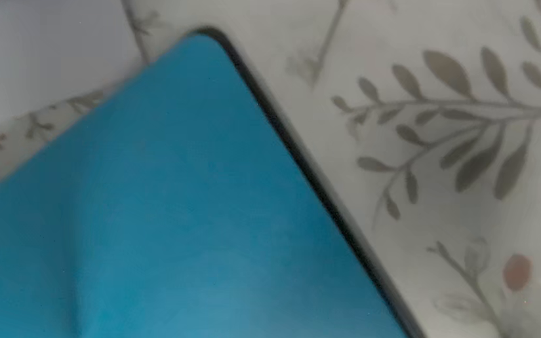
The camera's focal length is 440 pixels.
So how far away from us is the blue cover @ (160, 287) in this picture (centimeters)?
10.5 centimeters
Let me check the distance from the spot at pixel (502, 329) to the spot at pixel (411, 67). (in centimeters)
5.8 centimeters
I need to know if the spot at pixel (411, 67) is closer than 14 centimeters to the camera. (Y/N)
Y
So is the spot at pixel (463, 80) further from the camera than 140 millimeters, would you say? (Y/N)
N
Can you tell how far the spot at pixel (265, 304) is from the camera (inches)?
4.1 inches
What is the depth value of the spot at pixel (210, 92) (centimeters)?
9.3 centimeters
